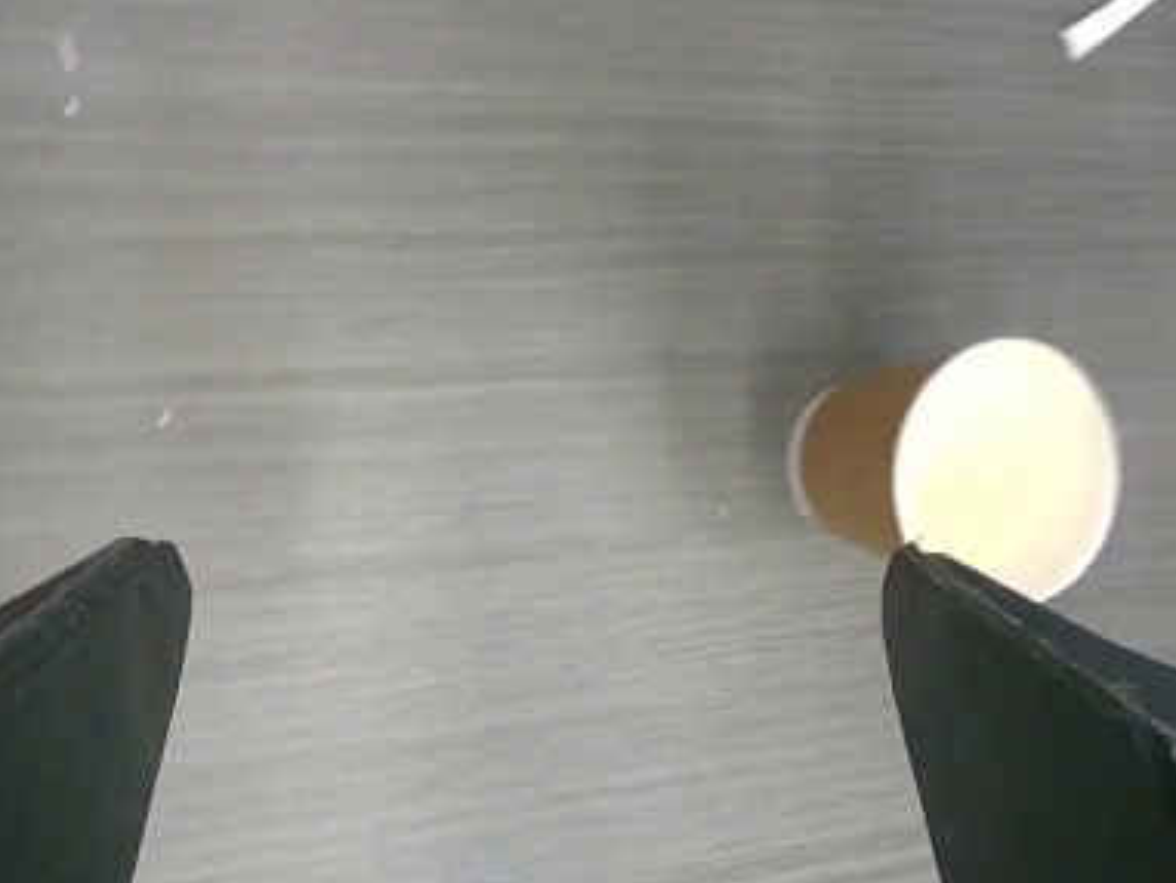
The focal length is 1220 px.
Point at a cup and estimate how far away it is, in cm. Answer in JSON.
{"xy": [980, 461], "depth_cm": 39.2}
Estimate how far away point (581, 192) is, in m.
0.440
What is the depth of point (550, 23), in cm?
43.5
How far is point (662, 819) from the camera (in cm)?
45.5
